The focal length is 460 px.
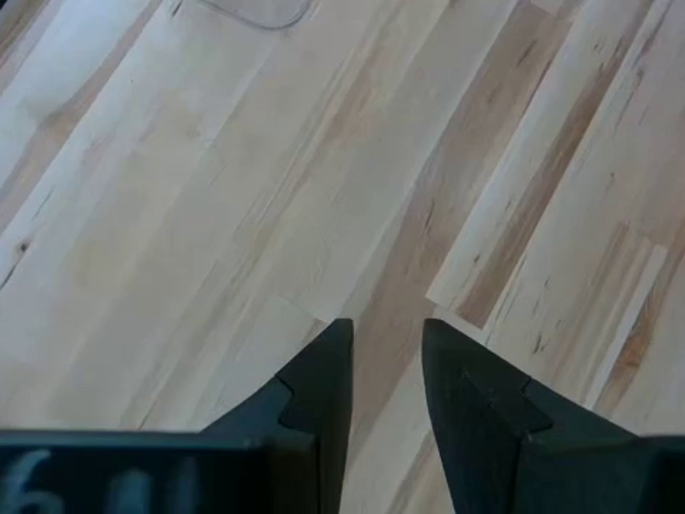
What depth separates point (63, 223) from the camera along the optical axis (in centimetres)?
31.3

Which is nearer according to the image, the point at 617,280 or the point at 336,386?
the point at 336,386

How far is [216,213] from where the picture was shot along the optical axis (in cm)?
31.5

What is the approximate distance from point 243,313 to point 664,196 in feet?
0.99

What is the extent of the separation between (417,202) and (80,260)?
0.753 feet

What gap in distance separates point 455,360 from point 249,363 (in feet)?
0.78

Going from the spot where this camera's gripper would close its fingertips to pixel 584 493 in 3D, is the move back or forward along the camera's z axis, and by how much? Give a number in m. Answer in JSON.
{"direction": "back", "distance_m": 0.062}

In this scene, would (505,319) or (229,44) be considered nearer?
(505,319)

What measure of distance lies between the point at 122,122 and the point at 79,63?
5.5 centimetres

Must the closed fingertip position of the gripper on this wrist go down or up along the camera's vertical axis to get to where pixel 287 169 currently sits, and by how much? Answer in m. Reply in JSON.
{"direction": "up", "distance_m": 0.080}

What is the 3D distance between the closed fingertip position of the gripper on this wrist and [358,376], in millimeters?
200

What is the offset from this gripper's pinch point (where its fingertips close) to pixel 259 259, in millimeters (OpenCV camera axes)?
(-68, -19, 201)

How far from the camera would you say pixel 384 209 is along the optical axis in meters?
0.32

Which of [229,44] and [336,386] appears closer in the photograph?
[336,386]

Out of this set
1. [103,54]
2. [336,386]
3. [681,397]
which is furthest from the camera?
[103,54]

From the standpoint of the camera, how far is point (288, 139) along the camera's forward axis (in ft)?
1.06

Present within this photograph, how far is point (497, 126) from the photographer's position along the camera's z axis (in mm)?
323

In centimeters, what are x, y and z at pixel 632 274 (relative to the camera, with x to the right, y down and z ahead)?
(19.8, 1.2, 31.0)

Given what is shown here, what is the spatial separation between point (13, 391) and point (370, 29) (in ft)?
1.13

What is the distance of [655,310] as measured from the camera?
0.31m

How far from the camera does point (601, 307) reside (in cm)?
30.7

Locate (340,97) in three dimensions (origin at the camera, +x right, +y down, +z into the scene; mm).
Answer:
(-1, -112, 326)

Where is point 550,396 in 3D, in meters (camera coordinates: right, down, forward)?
(0.031, 0.021, 0.068)

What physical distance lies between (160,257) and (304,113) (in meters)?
0.14

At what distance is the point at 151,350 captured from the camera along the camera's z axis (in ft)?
0.99

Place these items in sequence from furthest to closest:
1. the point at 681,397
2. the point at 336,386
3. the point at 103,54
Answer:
the point at 103,54
the point at 681,397
the point at 336,386

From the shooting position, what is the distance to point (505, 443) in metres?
0.06
